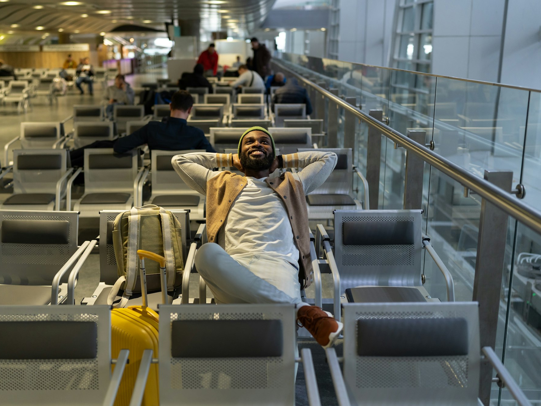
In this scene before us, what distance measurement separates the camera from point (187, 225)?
310 centimetres

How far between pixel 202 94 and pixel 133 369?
938 centimetres

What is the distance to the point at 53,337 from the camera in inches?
73.5

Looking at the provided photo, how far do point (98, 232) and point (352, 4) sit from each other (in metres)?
16.9

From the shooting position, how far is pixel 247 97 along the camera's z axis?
8.83 meters

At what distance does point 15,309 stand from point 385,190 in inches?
156

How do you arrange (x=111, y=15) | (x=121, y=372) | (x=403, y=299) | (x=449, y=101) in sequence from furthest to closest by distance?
(x=111, y=15), (x=449, y=101), (x=403, y=299), (x=121, y=372)

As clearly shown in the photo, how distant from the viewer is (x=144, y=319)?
230 cm

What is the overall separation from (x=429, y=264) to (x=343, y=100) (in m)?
3.21

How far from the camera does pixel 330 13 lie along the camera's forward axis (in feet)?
88.9

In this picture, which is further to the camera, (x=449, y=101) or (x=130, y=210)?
(x=449, y=101)

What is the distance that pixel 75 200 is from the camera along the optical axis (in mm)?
5647

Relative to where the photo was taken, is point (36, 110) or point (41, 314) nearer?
point (41, 314)

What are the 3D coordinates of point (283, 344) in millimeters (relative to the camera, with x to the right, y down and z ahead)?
(45, 487, 1914)

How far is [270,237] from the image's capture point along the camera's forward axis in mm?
2807

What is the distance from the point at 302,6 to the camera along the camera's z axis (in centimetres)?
3396

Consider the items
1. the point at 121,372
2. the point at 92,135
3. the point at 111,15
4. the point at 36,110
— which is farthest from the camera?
the point at 111,15

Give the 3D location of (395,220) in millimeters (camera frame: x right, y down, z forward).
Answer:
(692, 96, 3075)

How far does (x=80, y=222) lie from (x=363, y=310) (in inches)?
157

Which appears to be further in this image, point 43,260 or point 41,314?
point 43,260

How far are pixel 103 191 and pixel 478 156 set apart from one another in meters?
3.11

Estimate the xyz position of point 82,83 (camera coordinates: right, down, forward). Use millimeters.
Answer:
(-7984, -5069, 23276)

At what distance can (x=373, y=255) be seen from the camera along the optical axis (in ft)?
10.1
